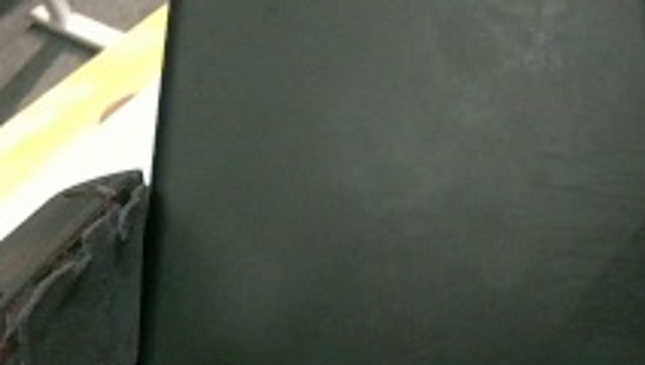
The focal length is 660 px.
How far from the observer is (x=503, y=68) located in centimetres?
8.9

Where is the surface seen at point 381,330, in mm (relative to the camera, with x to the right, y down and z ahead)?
(8, 19, 84)

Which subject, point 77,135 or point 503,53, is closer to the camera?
point 503,53

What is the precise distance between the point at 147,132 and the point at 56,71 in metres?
1.425

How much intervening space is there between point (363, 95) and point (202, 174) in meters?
0.024

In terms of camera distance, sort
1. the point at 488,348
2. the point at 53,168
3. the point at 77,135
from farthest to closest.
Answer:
the point at 77,135 > the point at 53,168 > the point at 488,348

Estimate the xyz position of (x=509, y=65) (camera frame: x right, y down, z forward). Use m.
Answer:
(0.026, -0.016, 0.089)

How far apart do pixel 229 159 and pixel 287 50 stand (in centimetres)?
1.7

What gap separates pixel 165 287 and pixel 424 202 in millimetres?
36

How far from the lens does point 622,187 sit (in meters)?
0.084

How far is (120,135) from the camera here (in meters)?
0.405

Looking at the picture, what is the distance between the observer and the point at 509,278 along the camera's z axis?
0.083 metres

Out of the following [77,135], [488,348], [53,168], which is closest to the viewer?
[488,348]

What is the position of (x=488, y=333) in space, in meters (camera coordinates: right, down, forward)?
(0.021, 0.019, 0.082)

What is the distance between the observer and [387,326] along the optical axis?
83 millimetres

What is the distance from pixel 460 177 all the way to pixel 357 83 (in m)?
0.019

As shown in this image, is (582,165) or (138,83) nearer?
(582,165)

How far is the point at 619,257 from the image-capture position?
82 millimetres

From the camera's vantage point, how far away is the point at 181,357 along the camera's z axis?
0.282ft

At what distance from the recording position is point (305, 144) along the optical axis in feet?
0.290

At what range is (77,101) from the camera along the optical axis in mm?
475

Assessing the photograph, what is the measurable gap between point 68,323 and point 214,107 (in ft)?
0.111
